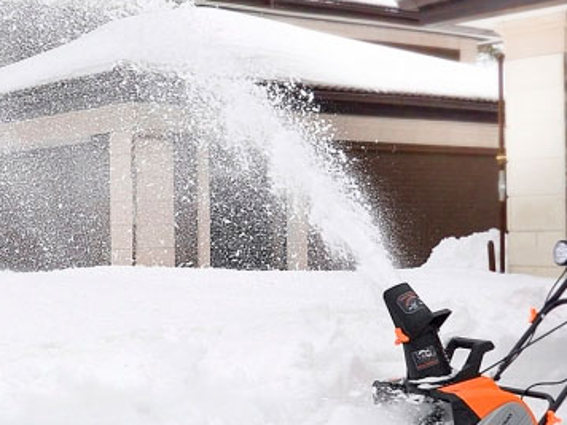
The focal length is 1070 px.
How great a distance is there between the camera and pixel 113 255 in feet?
46.7

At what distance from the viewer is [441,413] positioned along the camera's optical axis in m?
4.01

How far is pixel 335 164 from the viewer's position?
15524mm

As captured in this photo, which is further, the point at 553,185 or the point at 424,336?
the point at 553,185

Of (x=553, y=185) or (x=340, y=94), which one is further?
(x=340, y=94)

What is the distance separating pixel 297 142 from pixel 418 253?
3.06 meters

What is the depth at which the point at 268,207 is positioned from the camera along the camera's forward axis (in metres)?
15.7

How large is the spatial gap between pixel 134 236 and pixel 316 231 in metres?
2.70

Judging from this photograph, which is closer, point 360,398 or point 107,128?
point 360,398

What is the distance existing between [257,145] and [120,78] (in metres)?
3.01

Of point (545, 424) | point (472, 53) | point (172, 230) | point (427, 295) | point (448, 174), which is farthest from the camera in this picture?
point (472, 53)

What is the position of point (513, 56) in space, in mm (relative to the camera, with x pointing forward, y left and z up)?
(11080, -2403, 1629)

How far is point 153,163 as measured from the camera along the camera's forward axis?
46.3 feet

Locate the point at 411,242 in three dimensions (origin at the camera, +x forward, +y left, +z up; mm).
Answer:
(16480, -1996, -470)

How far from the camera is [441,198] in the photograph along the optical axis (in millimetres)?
16764

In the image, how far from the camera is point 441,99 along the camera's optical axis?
15.9m

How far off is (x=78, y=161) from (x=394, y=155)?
467 cm

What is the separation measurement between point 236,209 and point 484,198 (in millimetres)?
4444

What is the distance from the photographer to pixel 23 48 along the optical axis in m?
20.8

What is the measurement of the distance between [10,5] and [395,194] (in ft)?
30.2

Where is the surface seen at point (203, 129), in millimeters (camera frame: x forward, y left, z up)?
(14593, 1080, 1115)

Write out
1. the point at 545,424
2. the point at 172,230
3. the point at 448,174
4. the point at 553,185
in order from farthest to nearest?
1. the point at 448,174
2. the point at 172,230
3. the point at 553,185
4. the point at 545,424

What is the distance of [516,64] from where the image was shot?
11.0 meters
